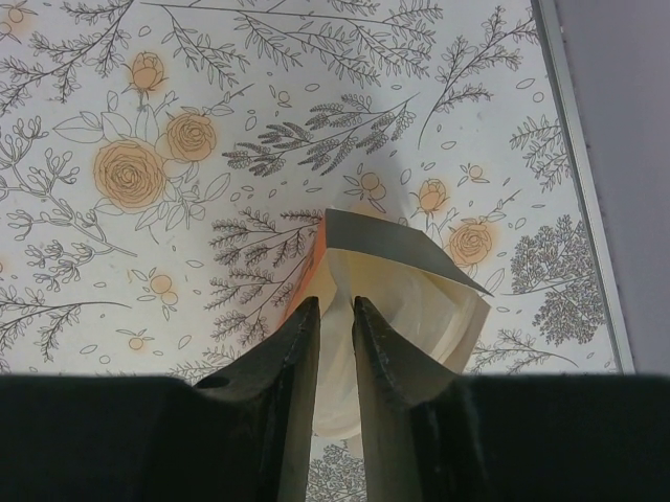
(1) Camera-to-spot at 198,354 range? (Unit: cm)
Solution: 26
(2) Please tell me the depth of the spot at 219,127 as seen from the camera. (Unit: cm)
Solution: 23
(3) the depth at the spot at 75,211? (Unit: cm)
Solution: 23
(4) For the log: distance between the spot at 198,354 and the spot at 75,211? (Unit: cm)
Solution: 11
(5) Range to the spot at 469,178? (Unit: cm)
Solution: 24
